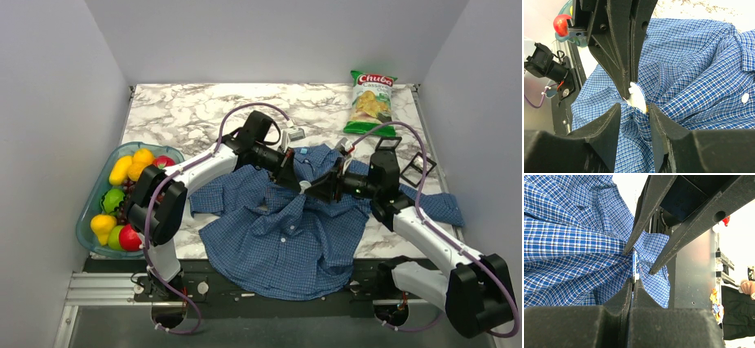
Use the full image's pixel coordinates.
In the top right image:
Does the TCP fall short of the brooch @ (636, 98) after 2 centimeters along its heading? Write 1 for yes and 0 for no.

0

